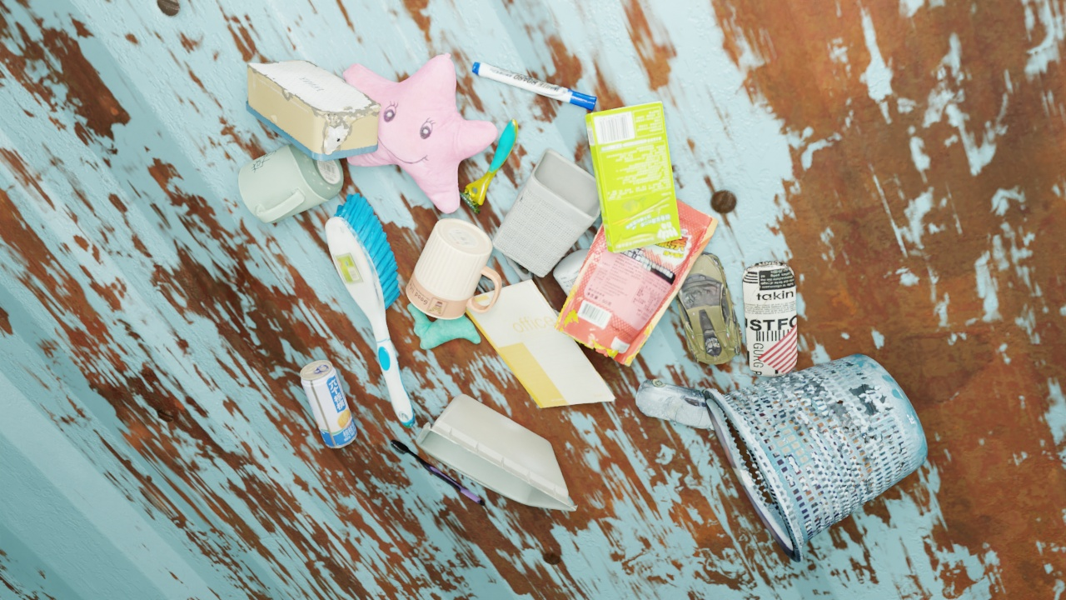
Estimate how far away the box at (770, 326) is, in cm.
94.6
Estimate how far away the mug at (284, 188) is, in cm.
95.2
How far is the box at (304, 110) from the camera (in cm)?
87.0
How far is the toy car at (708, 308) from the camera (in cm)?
96.3
